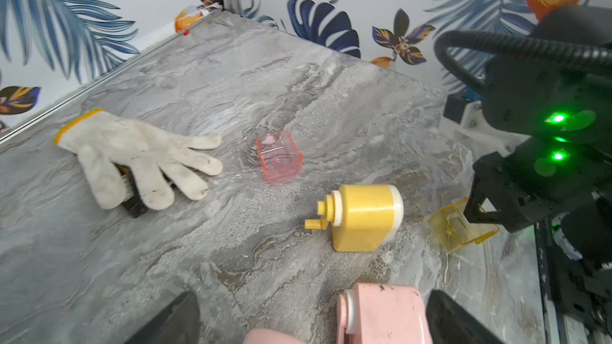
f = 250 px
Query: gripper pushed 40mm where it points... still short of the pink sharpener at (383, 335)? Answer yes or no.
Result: Yes.
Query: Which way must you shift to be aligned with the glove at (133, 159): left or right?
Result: left
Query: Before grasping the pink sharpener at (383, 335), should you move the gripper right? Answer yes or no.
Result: Yes.
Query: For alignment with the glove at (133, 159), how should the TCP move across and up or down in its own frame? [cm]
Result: 20.8 to the left, then 3.6 down
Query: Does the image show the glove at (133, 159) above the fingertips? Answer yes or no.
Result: Yes.
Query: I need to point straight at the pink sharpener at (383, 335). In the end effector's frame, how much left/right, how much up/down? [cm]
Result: 5.8 to the right, then 12.5 down
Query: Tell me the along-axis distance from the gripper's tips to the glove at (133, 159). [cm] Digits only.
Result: 19.7
